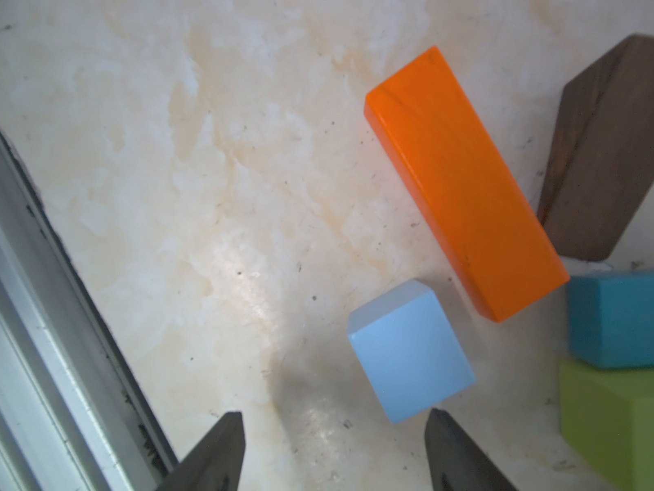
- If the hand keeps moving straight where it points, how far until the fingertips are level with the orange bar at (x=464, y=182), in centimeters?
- 3.1 cm
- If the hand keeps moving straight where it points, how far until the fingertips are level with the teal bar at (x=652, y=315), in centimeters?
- 1.6 cm
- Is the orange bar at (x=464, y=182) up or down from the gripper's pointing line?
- Up
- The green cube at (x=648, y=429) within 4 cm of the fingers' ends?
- No
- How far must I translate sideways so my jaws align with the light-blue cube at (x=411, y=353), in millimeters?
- Right: 23 mm
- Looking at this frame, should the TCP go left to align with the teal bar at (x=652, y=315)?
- No
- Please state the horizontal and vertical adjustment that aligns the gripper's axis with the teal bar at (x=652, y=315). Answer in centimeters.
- Right: 10.8 cm / up: 3.0 cm
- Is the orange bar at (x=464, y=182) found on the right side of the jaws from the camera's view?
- Yes
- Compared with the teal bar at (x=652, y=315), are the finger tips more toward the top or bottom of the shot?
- Bottom
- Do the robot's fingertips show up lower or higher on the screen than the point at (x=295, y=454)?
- Higher
